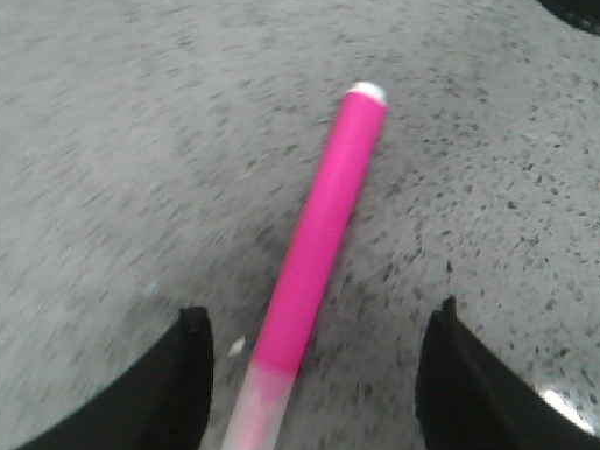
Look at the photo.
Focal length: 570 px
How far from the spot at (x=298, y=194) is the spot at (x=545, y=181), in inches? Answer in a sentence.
The spot at (x=545, y=181) and the spot at (x=298, y=194) are 3.3 inches apart.
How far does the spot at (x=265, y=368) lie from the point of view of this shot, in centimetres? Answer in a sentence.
The distance from the camera to the spot at (x=265, y=368) is 17.8 centimetres.
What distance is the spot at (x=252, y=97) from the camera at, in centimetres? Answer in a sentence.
In this image, the depth of the spot at (x=252, y=97) is roughly 21.1 centimetres.
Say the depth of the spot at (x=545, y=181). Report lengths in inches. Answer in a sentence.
The spot at (x=545, y=181) appears at a camera distance of 7.5 inches.
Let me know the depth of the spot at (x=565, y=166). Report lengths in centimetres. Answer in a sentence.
In camera coordinates, the spot at (x=565, y=166) has a depth of 19.0 centimetres.
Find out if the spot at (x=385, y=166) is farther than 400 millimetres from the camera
Nope
